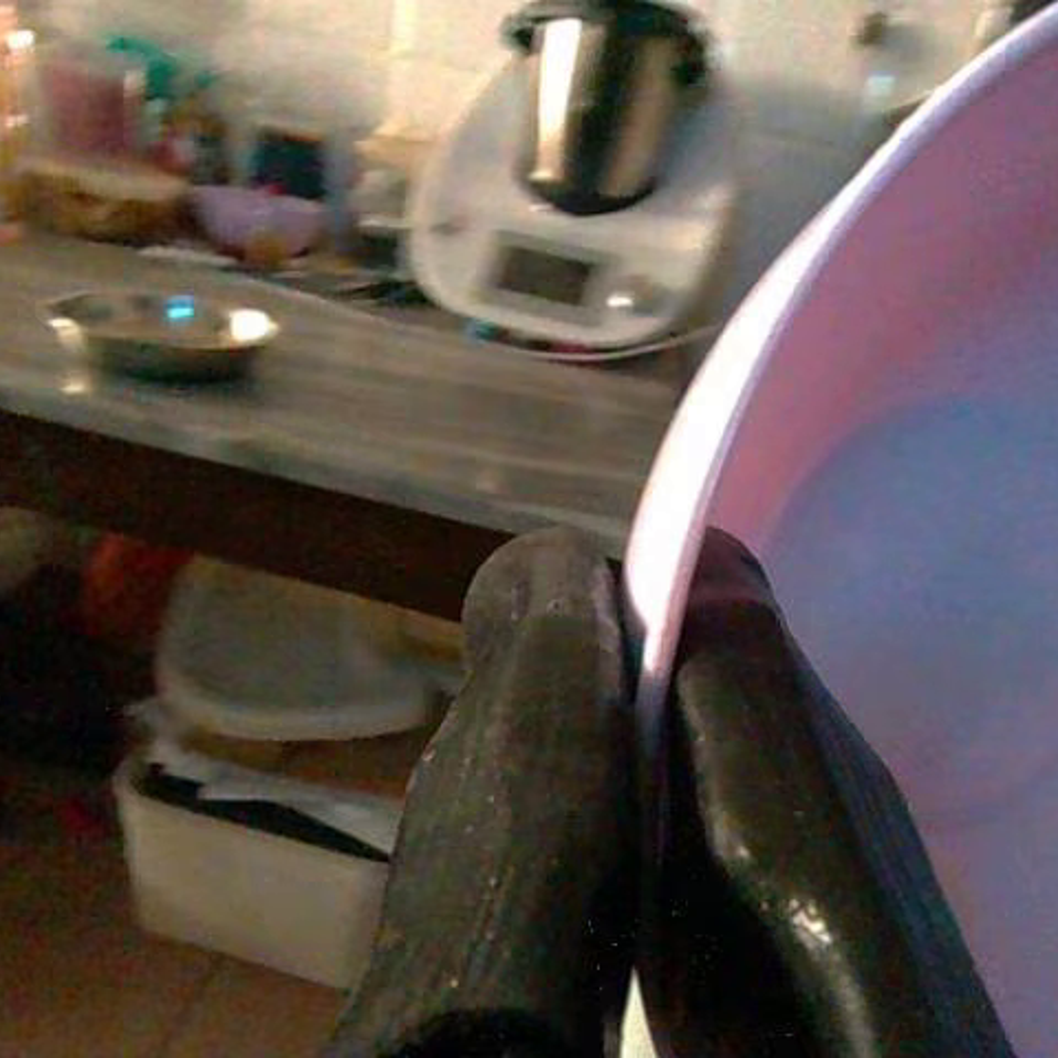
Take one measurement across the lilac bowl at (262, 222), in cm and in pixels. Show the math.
Physical span ≈ 13.0 cm
Edge pixels: (197, 217), (322, 227)
Apparent span = √((322 - 197)² + (227 - 217)²) = 125 px
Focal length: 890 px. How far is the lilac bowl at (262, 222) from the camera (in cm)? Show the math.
Distance = focal length · physical span / apparent span = 890 · 13.0 / 125 = 92.6 cm
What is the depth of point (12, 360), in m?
0.522
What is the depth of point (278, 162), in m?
1.067
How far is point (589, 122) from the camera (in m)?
0.821
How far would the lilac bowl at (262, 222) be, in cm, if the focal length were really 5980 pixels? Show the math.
Distance = focal length · physical span / apparent span = 5980 · 13.0 / 125 = 621.9 cm
